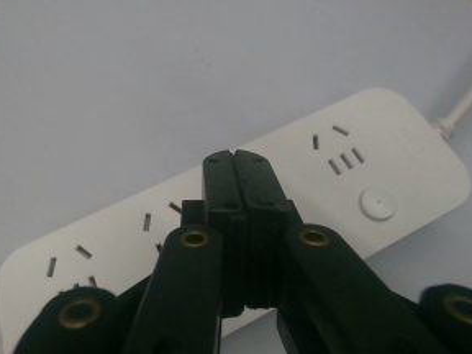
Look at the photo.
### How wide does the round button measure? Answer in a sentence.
I'd put it at 0.6 in.

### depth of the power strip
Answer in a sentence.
The depth is 6.3 in.

